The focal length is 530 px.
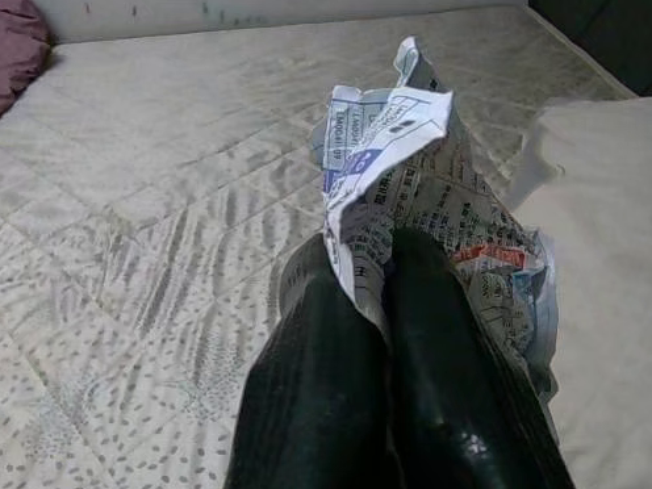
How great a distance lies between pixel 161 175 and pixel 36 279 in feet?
0.813

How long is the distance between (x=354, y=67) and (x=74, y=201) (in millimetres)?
614

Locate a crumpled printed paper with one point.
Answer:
(410,178)

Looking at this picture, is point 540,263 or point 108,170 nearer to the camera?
point 540,263

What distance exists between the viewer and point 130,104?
1.047 m

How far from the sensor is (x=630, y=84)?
932 millimetres

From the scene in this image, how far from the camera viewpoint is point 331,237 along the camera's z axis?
0.230 feet

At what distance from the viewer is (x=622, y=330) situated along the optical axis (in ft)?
1.258

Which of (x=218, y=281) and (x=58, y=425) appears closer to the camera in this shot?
(x=58, y=425)

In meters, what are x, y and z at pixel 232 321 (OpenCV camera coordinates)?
(-0.106, 0.086, 0.606)

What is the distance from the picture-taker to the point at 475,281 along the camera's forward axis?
0.376ft

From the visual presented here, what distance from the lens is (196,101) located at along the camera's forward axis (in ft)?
3.400

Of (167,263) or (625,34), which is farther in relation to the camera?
(625,34)

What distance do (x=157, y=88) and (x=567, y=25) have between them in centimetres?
87.8

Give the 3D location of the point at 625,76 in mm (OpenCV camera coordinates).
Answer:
(537, -301, 947)

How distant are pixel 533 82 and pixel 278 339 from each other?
105.5cm

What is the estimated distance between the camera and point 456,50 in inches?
44.41

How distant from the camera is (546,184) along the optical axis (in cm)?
52.7
